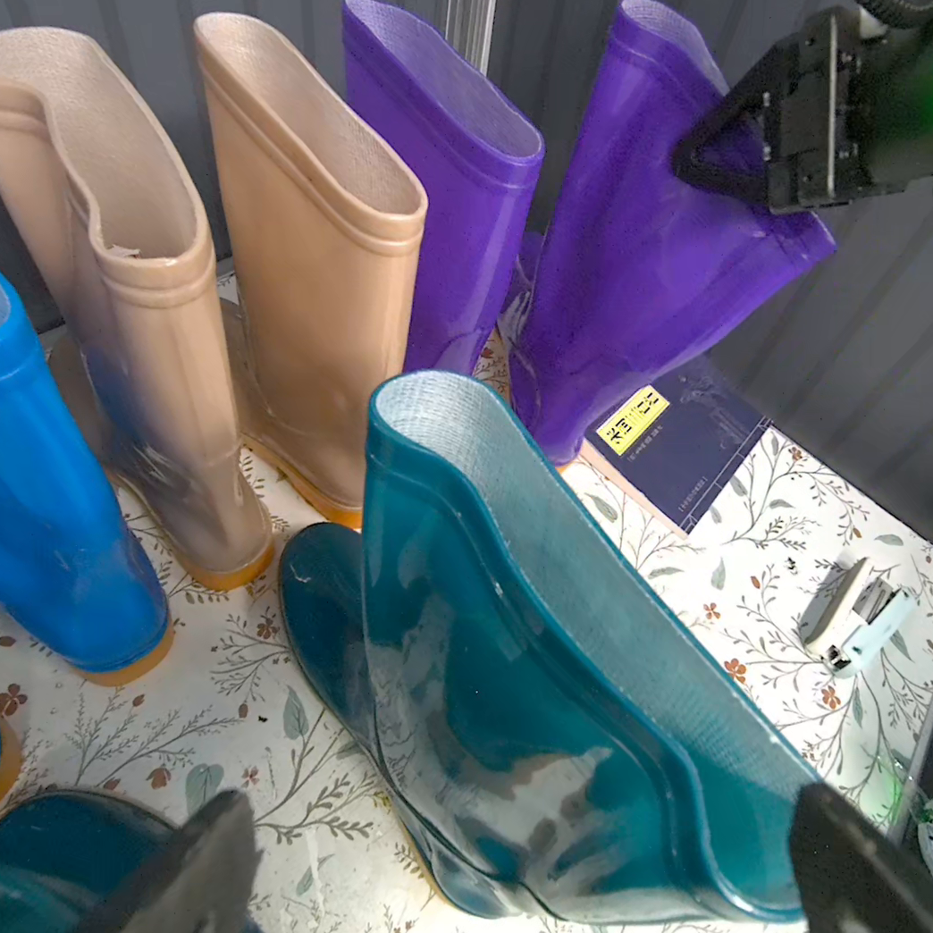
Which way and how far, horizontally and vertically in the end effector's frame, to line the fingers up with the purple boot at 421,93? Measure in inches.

left: 1.9 in, then up: 4.4 in

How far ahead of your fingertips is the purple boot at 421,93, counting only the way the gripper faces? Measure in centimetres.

about 28.8 cm

